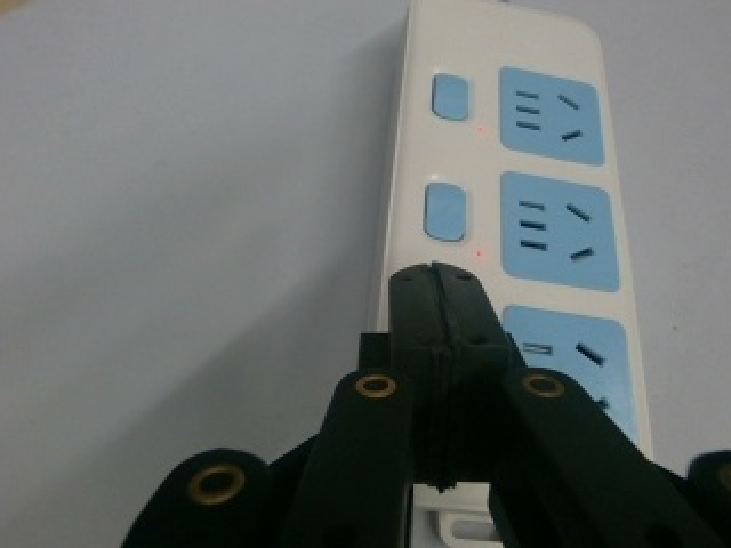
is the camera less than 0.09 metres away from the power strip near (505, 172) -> no
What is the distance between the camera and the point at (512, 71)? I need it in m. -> 0.160 metres
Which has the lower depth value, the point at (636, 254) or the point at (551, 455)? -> the point at (551, 455)
